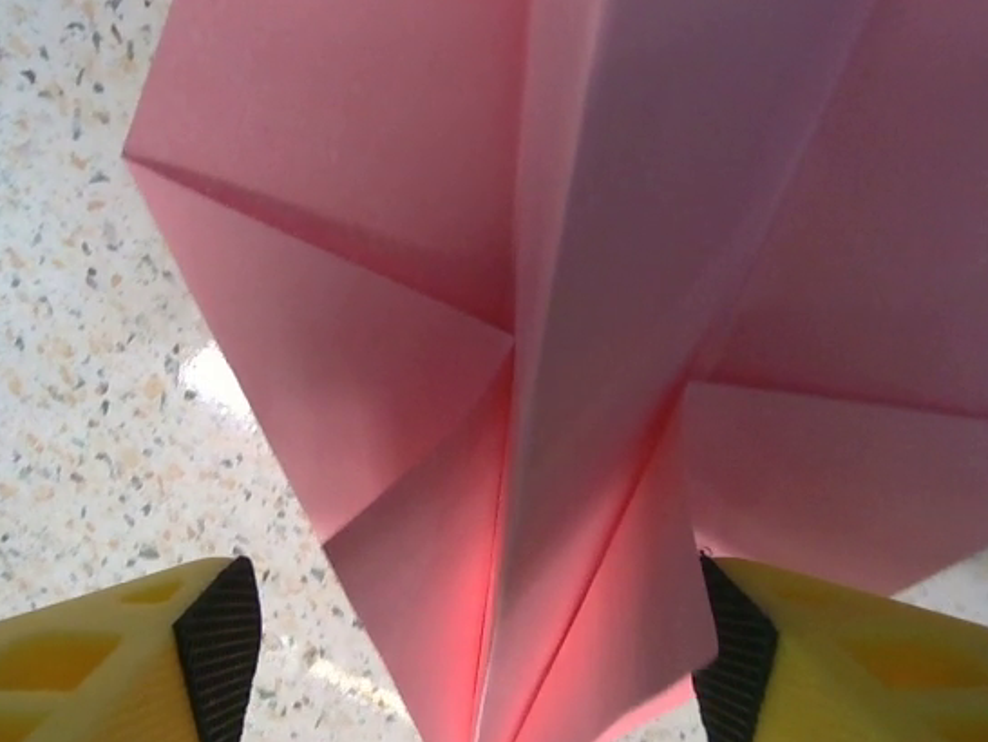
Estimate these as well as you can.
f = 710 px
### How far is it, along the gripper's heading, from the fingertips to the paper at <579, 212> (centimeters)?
1.2

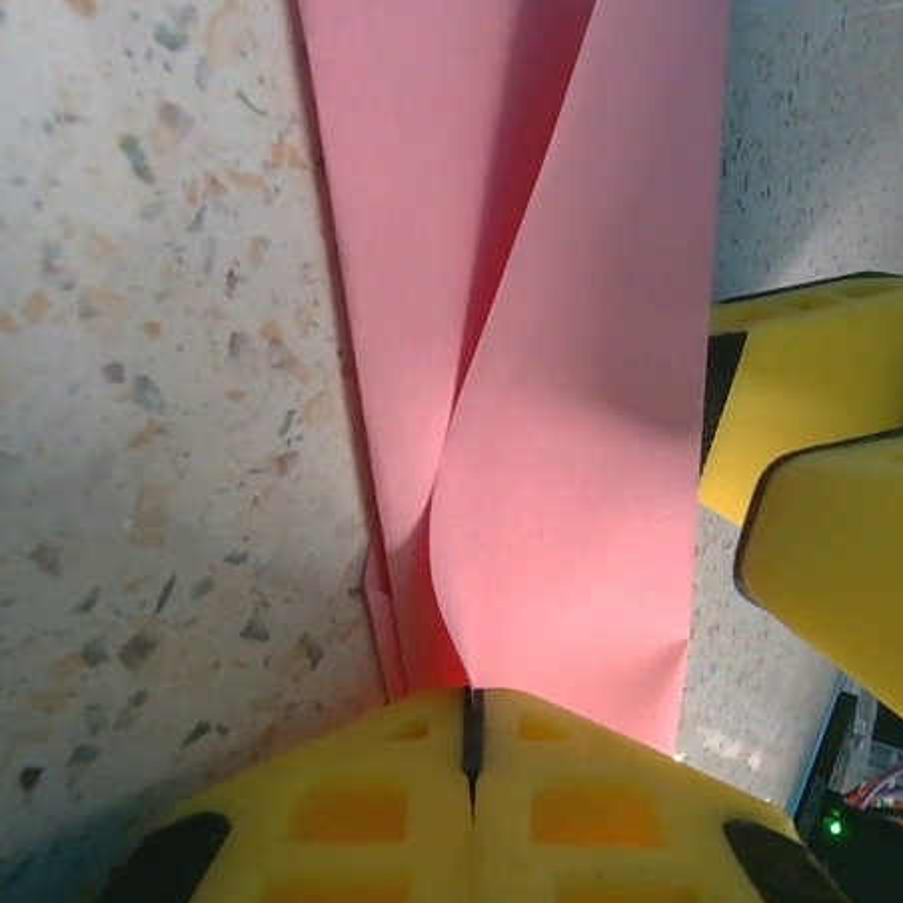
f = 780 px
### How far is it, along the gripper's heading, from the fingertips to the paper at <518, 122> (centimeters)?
2.9

